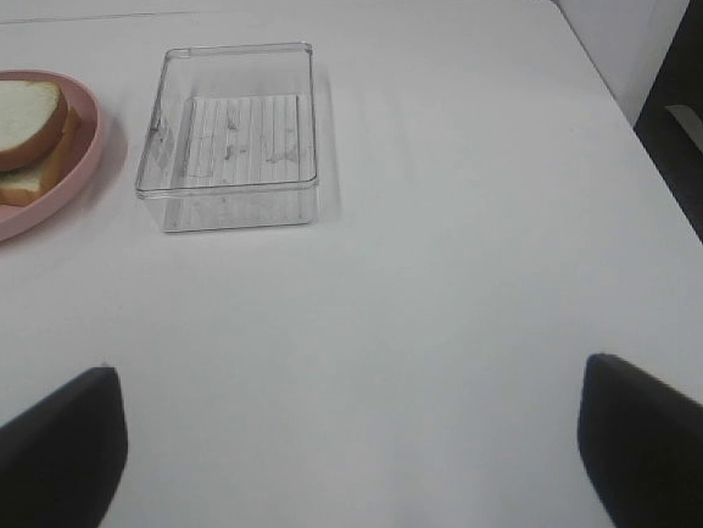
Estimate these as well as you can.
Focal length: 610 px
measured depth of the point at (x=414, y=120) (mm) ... 560
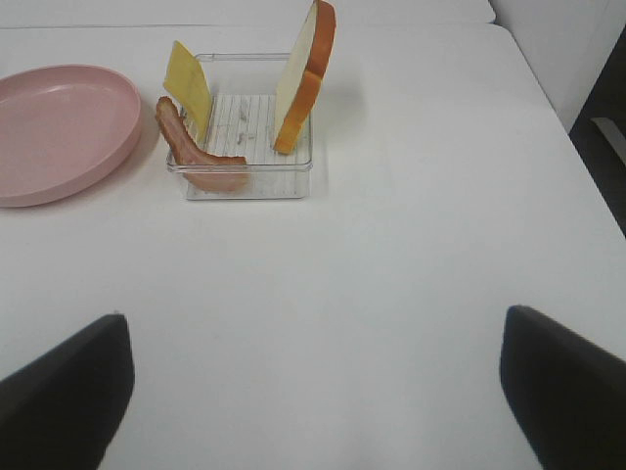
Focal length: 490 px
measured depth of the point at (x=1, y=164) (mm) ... 504
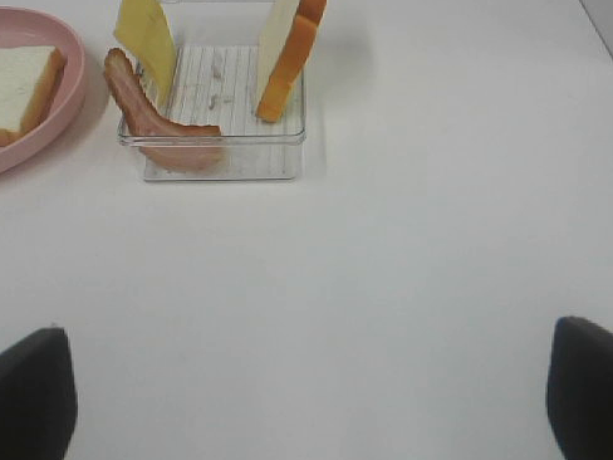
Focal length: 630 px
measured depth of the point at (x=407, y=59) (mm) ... 571
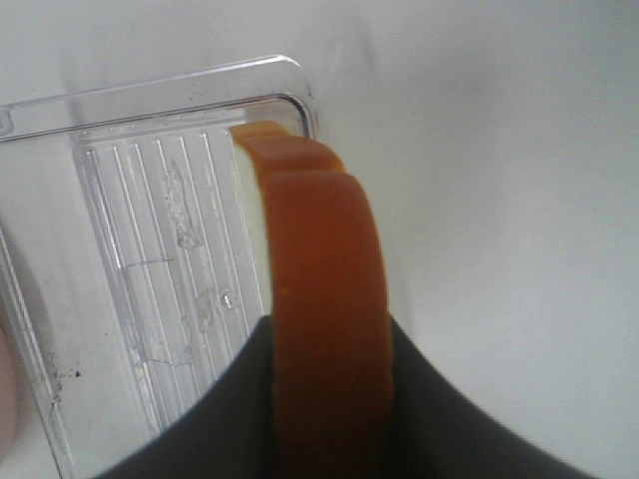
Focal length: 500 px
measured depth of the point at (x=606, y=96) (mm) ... 180
